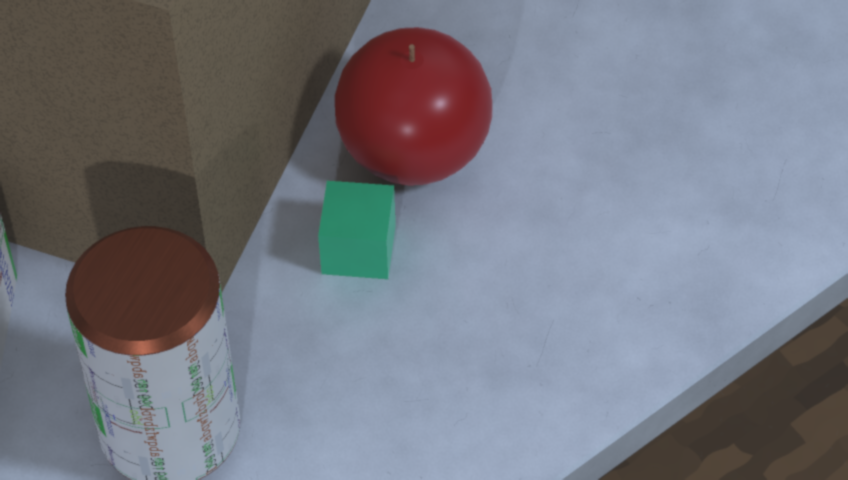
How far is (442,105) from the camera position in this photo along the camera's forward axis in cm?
115.8

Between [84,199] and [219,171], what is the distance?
69mm

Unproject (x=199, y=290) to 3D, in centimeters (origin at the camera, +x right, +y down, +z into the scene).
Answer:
(-9.5, 2.1, 102.9)

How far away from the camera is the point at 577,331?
3.805 feet

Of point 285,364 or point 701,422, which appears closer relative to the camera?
point 285,364

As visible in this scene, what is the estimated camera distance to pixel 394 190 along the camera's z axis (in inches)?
47.60

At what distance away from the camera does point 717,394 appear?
1986mm

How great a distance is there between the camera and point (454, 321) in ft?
3.82

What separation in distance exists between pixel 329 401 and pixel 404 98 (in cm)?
14.9

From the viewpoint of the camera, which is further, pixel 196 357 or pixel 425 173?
pixel 425 173

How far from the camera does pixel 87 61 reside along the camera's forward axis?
1042 mm

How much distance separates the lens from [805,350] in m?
2.01

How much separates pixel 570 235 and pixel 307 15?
0.550 feet

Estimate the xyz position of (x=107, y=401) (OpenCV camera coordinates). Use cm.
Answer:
(-13.8, 7.0, 105.8)

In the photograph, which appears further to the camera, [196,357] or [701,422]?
[701,422]

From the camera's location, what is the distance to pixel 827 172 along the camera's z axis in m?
1.21

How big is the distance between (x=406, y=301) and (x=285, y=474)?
0.11m
